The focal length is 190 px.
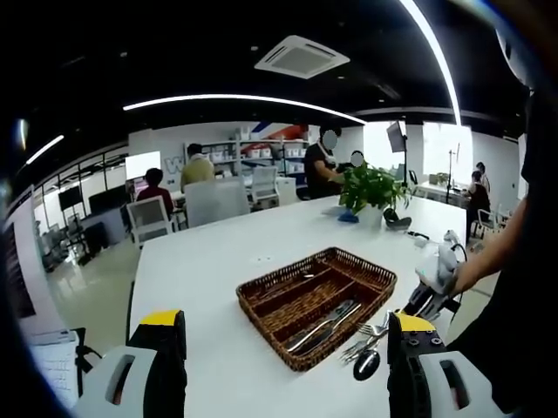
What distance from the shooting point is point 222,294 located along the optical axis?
46.3cm

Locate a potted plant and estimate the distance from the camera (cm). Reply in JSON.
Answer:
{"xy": [370, 187], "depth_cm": 77.5}

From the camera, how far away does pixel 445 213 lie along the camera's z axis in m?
1.072

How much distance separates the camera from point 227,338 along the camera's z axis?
0.322m

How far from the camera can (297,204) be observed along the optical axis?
54.59 inches

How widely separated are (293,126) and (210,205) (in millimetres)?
5064

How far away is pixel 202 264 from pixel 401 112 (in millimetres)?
5955

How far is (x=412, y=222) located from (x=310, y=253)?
0.725 metres

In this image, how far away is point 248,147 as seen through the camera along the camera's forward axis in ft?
15.155

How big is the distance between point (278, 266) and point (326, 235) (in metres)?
0.314

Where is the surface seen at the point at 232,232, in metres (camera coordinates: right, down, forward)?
(-0.287, 0.035, 0.905)

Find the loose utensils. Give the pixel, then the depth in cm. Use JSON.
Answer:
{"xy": [366, 341], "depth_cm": 29.9}

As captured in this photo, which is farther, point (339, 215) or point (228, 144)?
point (228, 144)

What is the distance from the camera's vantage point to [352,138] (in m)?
5.470

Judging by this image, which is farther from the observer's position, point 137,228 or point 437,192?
point 437,192

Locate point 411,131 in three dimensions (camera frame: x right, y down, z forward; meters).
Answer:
(3.628, -2.772, 4.041)

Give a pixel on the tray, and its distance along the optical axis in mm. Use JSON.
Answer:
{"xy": [261, 292], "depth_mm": 462}

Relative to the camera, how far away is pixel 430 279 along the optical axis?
229 mm

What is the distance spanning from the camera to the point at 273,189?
9.918 ft
